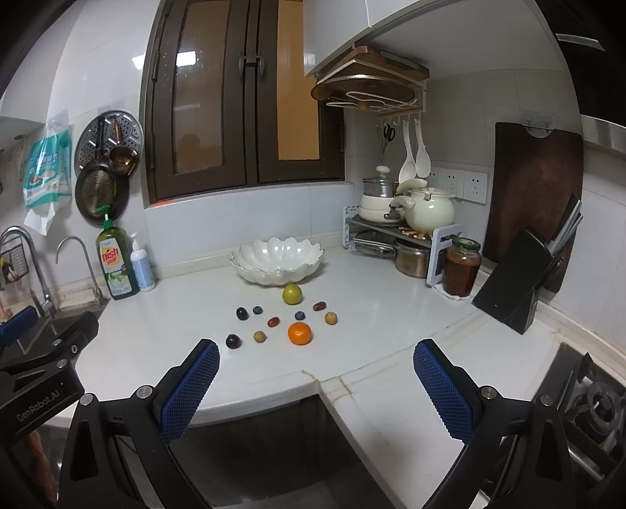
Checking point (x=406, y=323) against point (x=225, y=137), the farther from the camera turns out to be point (x=225, y=137).
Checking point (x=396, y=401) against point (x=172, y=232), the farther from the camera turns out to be point (x=172, y=232).
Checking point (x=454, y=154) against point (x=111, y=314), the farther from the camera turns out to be point (x=454, y=154).
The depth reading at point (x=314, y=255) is 76.3 centimetres.
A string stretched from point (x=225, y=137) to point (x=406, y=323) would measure 81.2 centimetres.
